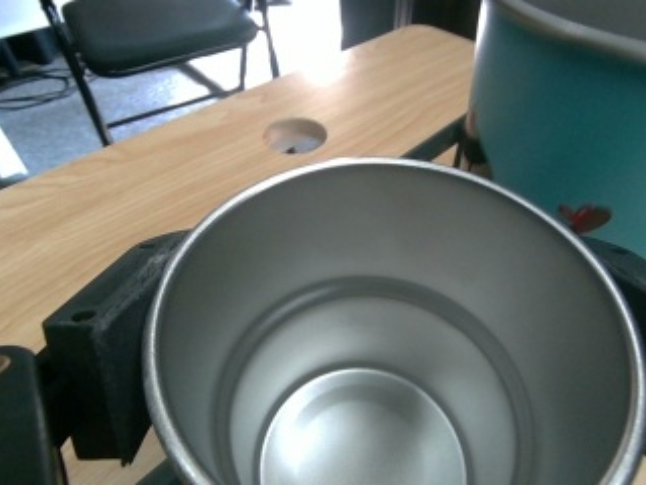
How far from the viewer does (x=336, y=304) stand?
10.1 centimetres

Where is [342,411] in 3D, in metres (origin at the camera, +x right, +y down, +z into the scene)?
(0.005, 0.040, 0.104)

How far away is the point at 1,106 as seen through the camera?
156.5 centimetres

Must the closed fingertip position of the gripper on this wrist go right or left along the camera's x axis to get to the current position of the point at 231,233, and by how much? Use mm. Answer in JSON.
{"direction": "left", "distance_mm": 29}

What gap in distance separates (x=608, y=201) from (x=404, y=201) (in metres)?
0.048

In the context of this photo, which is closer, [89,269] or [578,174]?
[578,174]

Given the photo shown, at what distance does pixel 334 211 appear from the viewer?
0.092m

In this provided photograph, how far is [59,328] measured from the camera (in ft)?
0.208

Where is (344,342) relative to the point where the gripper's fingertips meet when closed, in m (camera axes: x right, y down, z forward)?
(-0.007, 0.016, -0.008)

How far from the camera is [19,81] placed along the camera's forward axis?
66.04 inches

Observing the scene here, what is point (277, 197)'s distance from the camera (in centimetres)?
8.5

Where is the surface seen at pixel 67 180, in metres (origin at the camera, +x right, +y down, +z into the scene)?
(-0.177, -0.043, 0.306)

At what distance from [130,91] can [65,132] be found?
0.281m

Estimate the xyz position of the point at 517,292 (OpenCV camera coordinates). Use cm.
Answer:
(3.8, 1.0, 8.5)

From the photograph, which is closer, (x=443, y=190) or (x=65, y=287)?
(x=443, y=190)

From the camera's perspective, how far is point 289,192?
0.282 ft

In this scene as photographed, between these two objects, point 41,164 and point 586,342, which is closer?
point 586,342

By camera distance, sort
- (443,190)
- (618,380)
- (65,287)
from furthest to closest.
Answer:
(65,287) → (443,190) → (618,380)

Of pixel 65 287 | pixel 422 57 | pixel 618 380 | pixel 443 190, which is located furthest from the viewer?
pixel 422 57

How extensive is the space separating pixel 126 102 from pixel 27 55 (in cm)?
49.1

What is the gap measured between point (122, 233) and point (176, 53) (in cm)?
75.0

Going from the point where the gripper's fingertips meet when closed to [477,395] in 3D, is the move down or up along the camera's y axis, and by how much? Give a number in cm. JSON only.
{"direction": "down", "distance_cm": 2.6}

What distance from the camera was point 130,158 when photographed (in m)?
0.324

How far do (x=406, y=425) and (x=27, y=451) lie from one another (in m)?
0.076

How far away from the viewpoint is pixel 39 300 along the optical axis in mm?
236

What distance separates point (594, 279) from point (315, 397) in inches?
2.58

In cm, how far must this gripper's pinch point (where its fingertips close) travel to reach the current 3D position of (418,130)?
25.5
